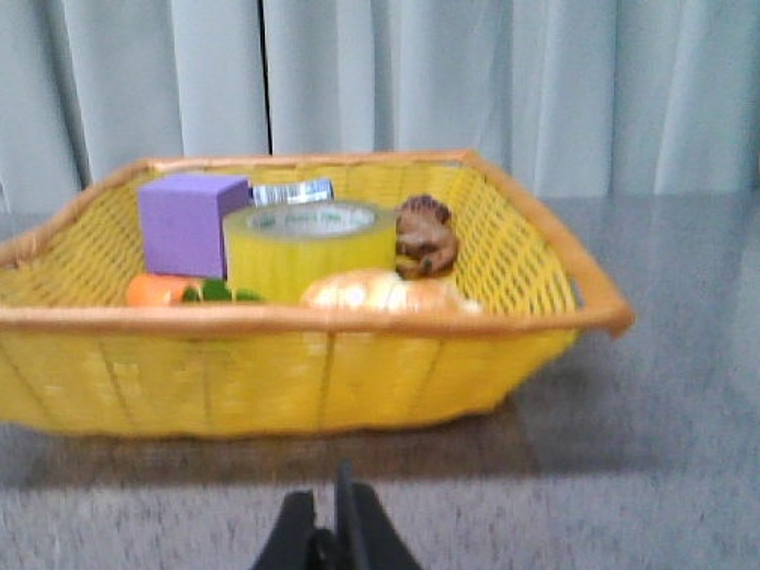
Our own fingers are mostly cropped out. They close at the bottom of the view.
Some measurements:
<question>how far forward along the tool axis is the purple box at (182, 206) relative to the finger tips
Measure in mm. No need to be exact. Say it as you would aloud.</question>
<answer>Four hundred seven millimetres.</answer>
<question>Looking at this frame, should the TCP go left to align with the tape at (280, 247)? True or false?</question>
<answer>True.</answer>
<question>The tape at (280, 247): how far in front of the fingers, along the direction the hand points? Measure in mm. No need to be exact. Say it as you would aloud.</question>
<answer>Three hundred twenty-three millimetres.</answer>
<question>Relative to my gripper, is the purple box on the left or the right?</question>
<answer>Left.</answer>
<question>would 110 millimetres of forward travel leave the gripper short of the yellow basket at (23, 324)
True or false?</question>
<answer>True.</answer>
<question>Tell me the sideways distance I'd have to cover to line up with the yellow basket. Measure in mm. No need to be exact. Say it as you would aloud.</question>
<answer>Left by one hundred eight millimetres.</answer>
